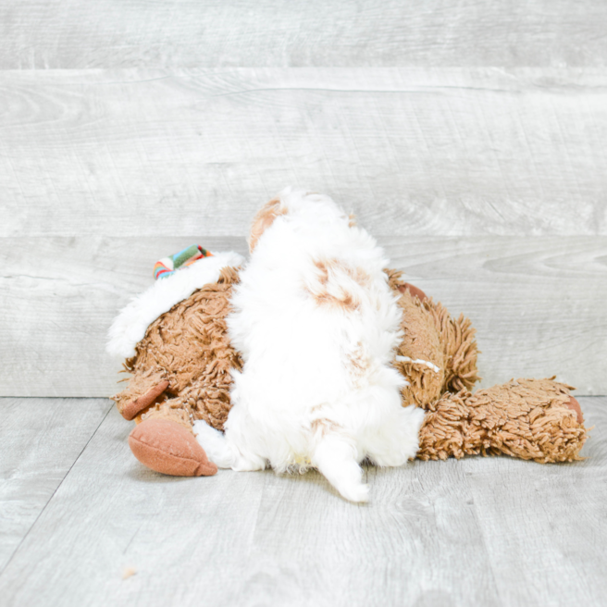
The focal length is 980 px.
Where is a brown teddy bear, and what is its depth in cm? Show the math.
Pixel: (423, 359)
Endpoints: (108, 348), (578, 411)
Size in pixels = sqrt((578 - 108)^2 + (411 - 348)^2) = 474 px
Physical size: about 38.2 cm
Distance from the camera = focal length * physical size / size in pixels = 980 * 38.2 / 474 = 79.0 cm
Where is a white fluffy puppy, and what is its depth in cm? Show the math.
Pixel: (314, 350)
Endpoints: (303, 192), (344, 497)
Size in pixels = sqrt((344 - 303)^2 + (497 - 192)^2) = 308 px
Physical size: about 23.2 cm
Distance from the camera = focal length * physical size / size in pixels = 980 * 23.2 / 308 = 73.8 cm
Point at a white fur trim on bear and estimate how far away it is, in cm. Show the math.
Pixel: (164, 300)
Endpoints: (106, 344), (234, 252)
Size in pixels = sqrt((234 - 106)^2 + (344 - 252)^2) = 158 px
Physical size: about 13.0 cm
Distance from the camera = focal length * physical size / size in pixels = 980 * 13.0 / 158 = 80.6 cm
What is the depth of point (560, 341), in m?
0.921
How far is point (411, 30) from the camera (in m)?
0.874
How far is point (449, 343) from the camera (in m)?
0.817
